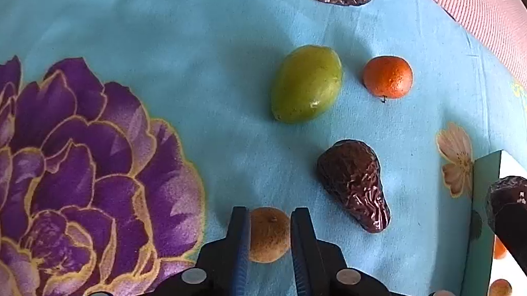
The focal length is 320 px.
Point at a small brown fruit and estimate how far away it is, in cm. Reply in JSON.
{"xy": [267, 233], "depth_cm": 13.3}
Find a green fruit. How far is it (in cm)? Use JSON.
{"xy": [307, 90], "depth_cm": 15.9}
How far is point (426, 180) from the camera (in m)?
0.206
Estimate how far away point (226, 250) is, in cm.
9.3
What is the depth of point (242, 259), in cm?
9.4
